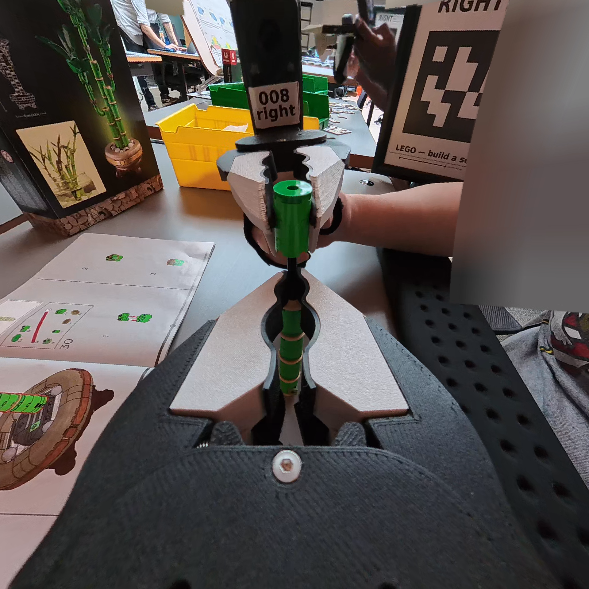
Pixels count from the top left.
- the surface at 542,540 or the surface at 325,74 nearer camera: surface at 542,540
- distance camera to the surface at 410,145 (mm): 539
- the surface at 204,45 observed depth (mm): 968
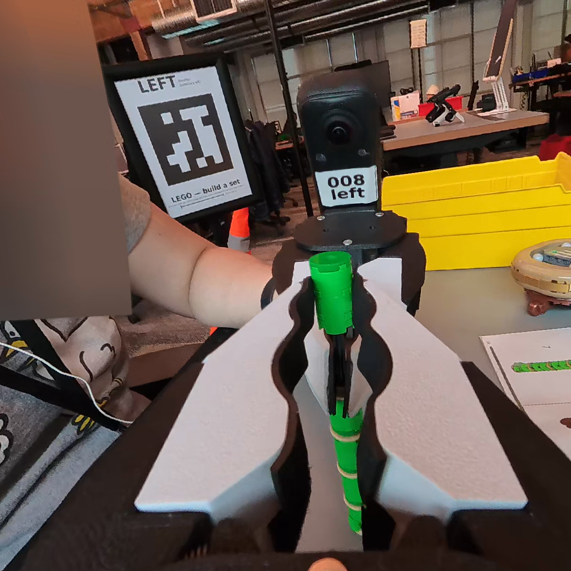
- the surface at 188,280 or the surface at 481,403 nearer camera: surface at 481,403
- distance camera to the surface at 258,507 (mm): 68
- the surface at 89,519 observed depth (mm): 63
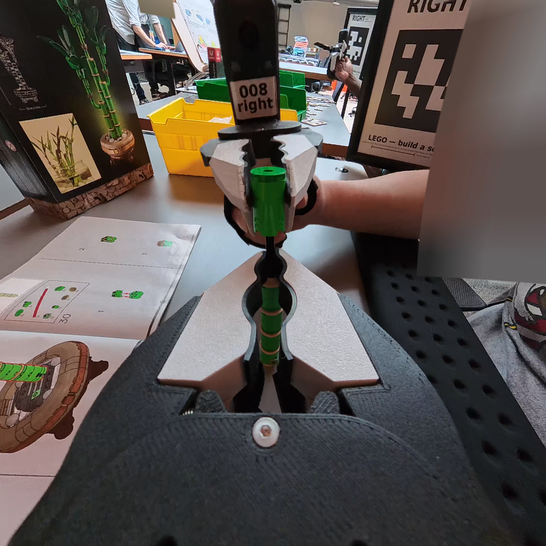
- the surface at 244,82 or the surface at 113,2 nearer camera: surface at 244,82
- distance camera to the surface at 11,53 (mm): 236
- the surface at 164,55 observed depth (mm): 3031
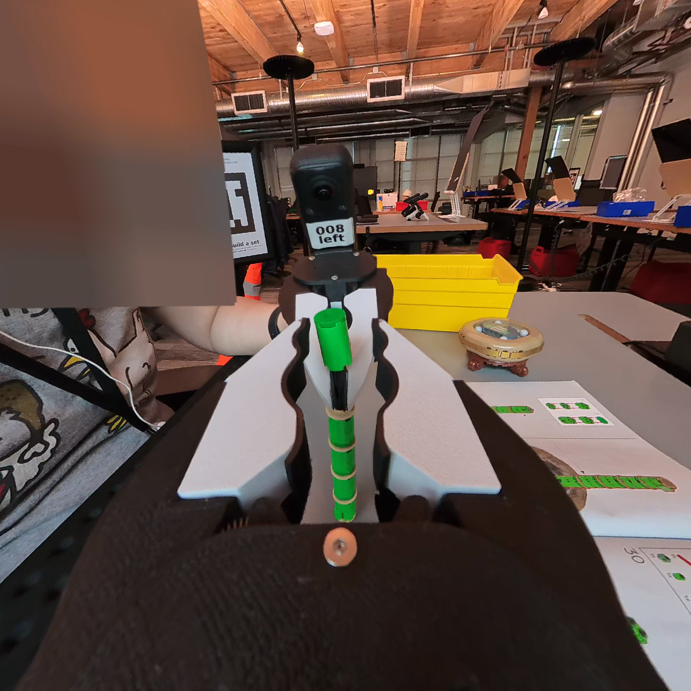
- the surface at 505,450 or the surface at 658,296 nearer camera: surface at 505,450
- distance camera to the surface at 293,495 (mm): 231
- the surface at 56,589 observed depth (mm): 173
